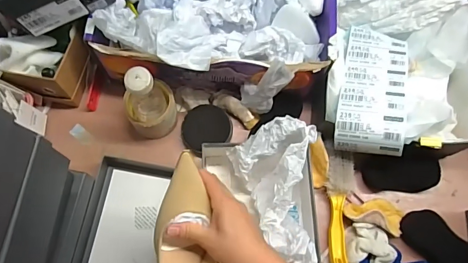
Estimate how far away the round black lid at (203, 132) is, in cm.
67.7
